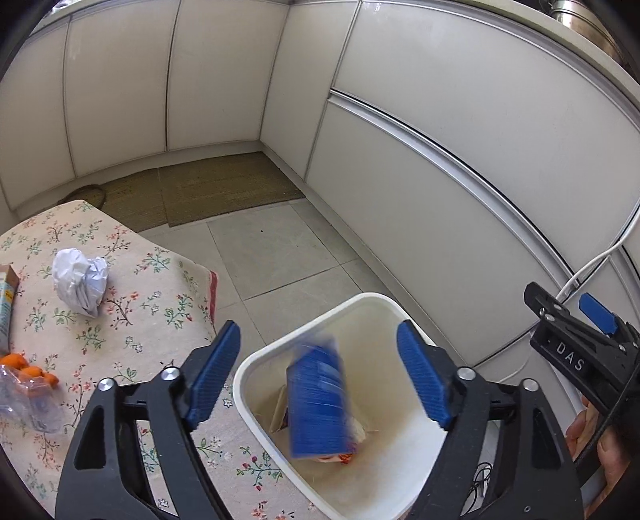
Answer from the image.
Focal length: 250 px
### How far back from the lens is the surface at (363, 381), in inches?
approximately 15.5 in

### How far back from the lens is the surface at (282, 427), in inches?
approximately 13.1 in

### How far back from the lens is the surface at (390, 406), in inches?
approximately 14.1 in

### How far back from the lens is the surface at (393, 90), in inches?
approximately 16.5 in

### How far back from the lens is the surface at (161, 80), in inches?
approximately 20.3 in

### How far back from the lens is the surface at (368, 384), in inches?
approximately 15.2 in

